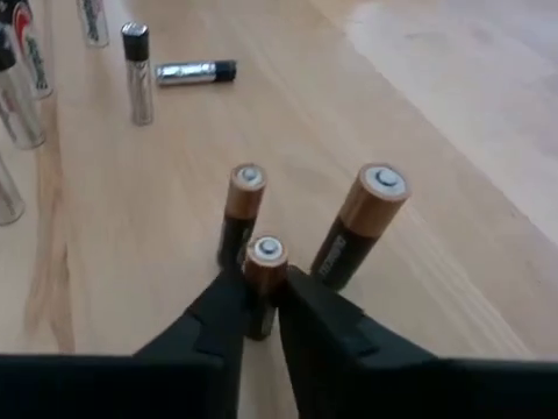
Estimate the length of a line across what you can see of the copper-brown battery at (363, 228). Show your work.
Real span ≈ 1.4 cm
Edge pixels: (339, 212), (378, 239)
Span in pixels = √((378 - 339)² + (239 - 212)²) = 47 px
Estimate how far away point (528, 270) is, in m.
0.145
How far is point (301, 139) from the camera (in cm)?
18.2
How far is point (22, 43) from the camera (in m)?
0.161
